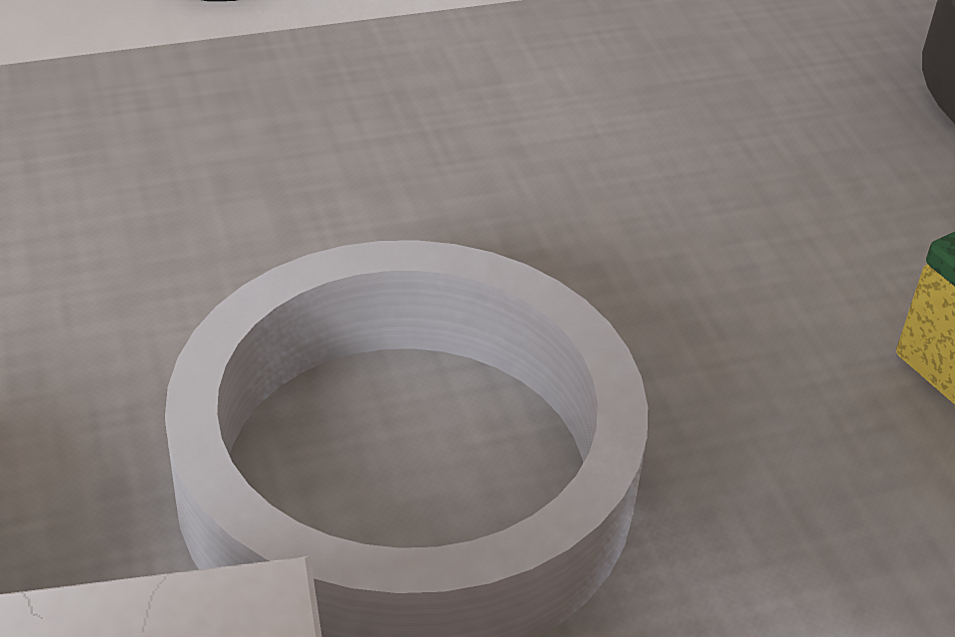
distance camera pixel (931, 59)
No need to be exact.
Answer:
~0.43 m
Looking at this photo, what's the depth of pixel (44, 487)? No need to be exact.
Answer:
~0.32 m
What's the range from the camera to pixel (722, 441)? No need to be exact.
Answer:
~0.34 m
Where along the depth axis is pixel (240, 233), counting from the camera? No need to be exact.
Answer:
~0.38 m
What's the camera depth reading for pixel (185, 383)? No need to be exact.
Answer:
~0.31 m
What depth would a depth sensor at the camera report for pixel (486, 340)? No need to be exact.
Answer:
~0.35 m
